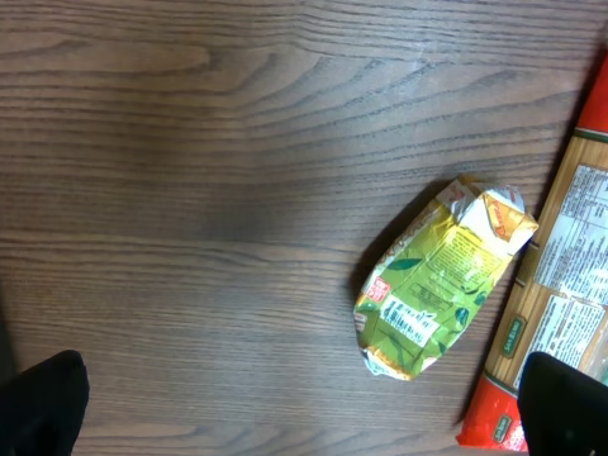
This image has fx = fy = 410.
Please estimate how far pixel (81, 343) lies from pixel (58, 179). In mm, please.

128 mm

the camera and pixel (573, 384) less than 200 mm apart? Return a boolean.

true

depth of pixel (33, 175)
In mm, please.

268 mm

how far away is pixel (57, 283) from the camera in this shot
In mm, please.

293 mm

Given pixel (81, 343) and pixel (58, 179), return the one closer to the camera.

pixel (58, 179)

Which is the more faraway one, pixel (156, 19) or pixel (199, 361)?

pixel (199, 361)

Say how far pixel (33, 175) is from pixel (57, 283). In mm, please.

79 mm

